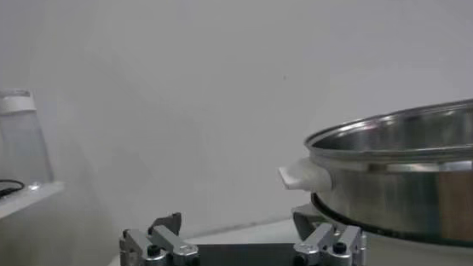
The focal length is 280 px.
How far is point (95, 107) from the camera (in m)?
0.652
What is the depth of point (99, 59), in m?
0.638
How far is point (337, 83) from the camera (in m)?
0.628
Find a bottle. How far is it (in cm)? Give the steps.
Position in the image: (13, 109)
Edges: (7, 89), (32, 182)
Span in pixels = √((32 − 7)² + (182 − 89)²) = 96 px
Real span ≈ 19.3 cm
Depth = focal length × real span ÷ span in pixels = 280 × 19.3 ÷ 96 = 56.3 cm
